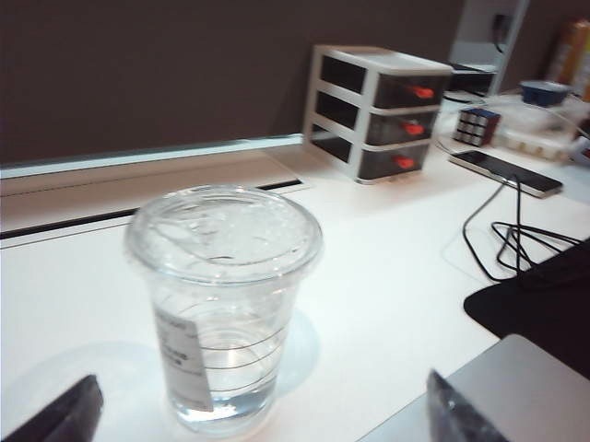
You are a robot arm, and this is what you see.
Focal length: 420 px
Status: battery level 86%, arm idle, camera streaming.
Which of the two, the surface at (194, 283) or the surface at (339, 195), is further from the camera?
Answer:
the surface at (339, 195)
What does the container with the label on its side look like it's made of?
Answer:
Clear plastic
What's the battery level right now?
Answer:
86%
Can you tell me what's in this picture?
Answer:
A clear lidded cup holding some clear liquid stands on a white desk, with a small drawer unit, a phone, a puzzle cube and a black cable behind it.
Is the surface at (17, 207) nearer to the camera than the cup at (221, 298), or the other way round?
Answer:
the cup at (221, 298)
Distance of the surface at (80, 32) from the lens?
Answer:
45.2 cm
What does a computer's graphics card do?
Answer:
It processes and renders the images that are shown on the screen.
